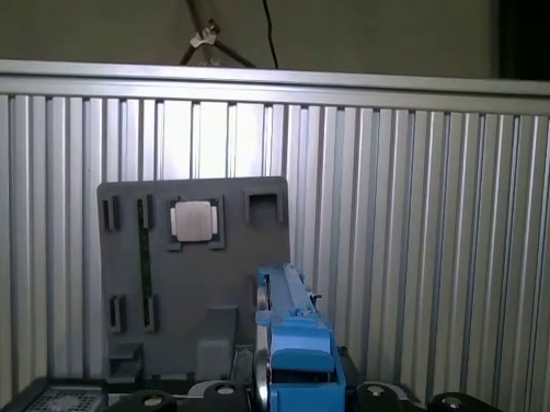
Between pixel (282,38) and pixel (538,186), the one that lies farther from the camera is pixel (282,38).
Along the camera's viewing axis, pixel (8,220) is 460 mm out.
Seen from the camera, pixel (123,104) lies at a depth of 468 mm.
The camera is separated from pixel (175,357) by 469 mm.
The range from the camera to pixel (48,207) is 465 mm.
The depth of pixel (14,167) is 461 mm.
